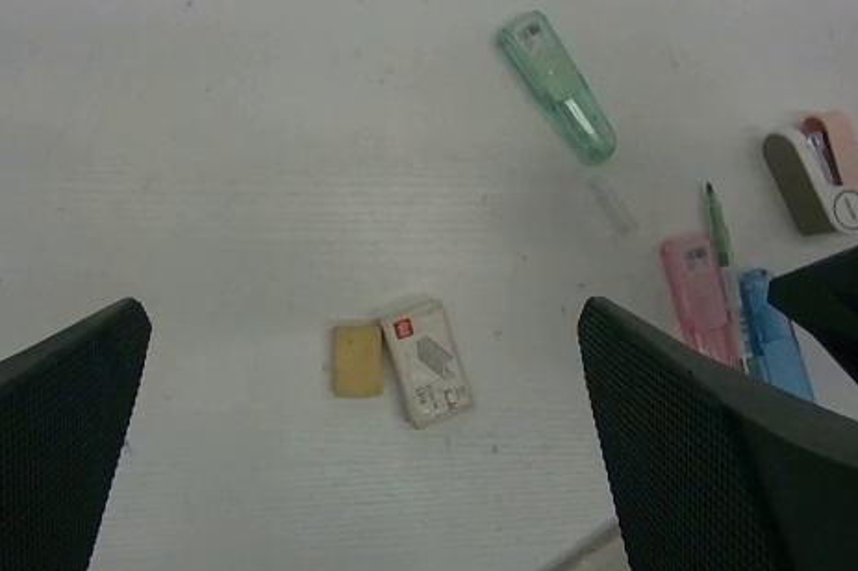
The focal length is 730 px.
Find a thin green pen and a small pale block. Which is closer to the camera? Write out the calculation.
Thin green pen: pixel (719, 230), depth ≈ 38.0 cm
Small pale block: pixel (356, 343), depth ≈ 33.5 cm
Depths: 33.5 < 38.0
Closer to the camera: small pale block
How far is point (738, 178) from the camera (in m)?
0.389
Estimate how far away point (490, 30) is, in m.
0.377
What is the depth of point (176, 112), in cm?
34.6
